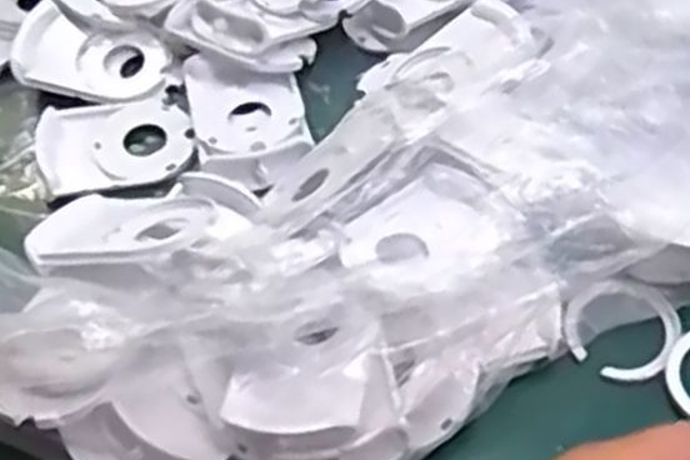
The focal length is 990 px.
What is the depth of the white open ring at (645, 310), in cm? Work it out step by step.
Opposite edges: (563, 331), (682, 331)
Physical size ≈ 5.4 cm
Apparent size = 682 - 563 = 119 px
Depth = focal length * physical size / apparent size = 990 * 5.4 / 119 = 44.9 cm
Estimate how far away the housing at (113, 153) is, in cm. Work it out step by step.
Opposite edges: (34, 156), (192, 134)
Physical size ≈ 8.5 cm
Apparent size = sqrt((192 - 34)^2 + (156 - 134)^2) = 160 px
Depth = focal length * physical size / apparent size = 990 * 8.5 / 160 = 52.6 cm
